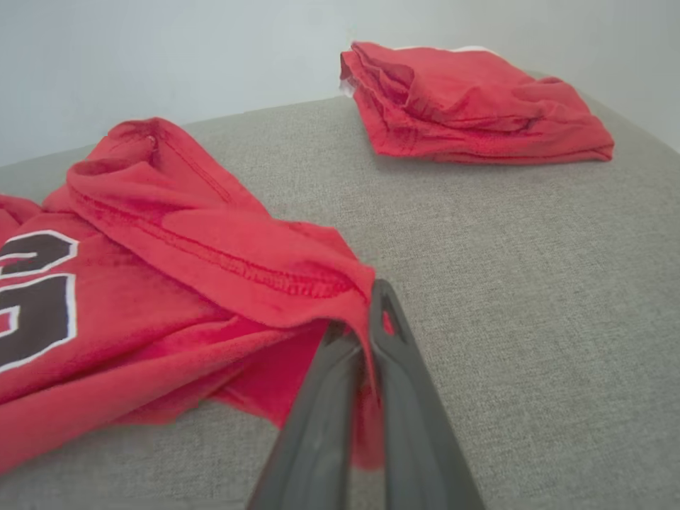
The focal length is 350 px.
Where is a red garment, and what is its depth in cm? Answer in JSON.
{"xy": [453, 107], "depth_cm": 20.1}
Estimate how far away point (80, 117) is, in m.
0.477
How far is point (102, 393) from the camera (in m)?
0.112
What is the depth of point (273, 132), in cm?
30.8
